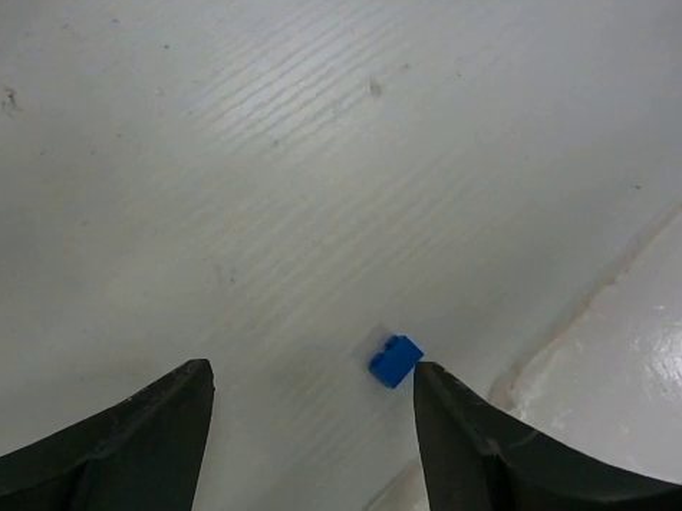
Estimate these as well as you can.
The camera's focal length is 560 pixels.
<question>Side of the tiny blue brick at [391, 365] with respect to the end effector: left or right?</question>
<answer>Right</answer>
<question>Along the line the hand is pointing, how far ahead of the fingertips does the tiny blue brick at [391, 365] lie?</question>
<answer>23 mm</answer>
